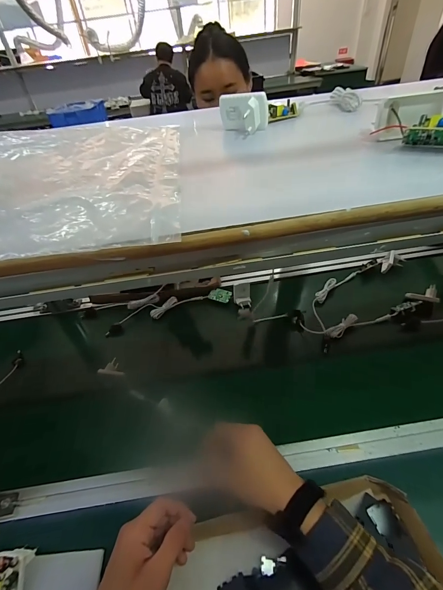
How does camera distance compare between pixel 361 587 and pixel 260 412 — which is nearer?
pixel 361 587

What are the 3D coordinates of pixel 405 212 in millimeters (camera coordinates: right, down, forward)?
(132, -60, 211)

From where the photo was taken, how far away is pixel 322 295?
694 mm

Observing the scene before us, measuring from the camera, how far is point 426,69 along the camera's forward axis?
0.932m

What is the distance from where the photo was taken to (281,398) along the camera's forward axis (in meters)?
0.751

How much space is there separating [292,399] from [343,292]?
0.987 ft

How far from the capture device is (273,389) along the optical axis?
75.9cm

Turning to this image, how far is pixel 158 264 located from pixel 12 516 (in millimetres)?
482

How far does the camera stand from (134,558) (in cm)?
30.7

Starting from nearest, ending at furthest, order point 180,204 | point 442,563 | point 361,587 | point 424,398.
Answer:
point 180,204 < point 361,587 < point 442,563 < point 424,398

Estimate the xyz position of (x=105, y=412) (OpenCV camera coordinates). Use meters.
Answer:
(-0.362, 0.365, 0.912)

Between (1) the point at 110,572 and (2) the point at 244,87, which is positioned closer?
(1) the point at 110,572

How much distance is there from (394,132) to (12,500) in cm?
69.9

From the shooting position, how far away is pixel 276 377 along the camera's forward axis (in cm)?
76.4

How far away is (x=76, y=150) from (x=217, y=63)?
1.952 ft

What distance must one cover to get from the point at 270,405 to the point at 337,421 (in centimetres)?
15.9

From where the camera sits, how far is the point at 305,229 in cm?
21.1

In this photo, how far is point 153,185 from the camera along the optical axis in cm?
25.6

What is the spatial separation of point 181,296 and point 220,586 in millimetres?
541

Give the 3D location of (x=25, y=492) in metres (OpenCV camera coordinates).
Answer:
(-0.305, 0.307, 0.457)

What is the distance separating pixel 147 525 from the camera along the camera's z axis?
13.05 inches

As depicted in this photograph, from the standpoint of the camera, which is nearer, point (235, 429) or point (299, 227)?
point (299, 227)

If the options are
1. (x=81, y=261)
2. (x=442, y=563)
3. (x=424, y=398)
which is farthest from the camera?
(x=424, y=398)
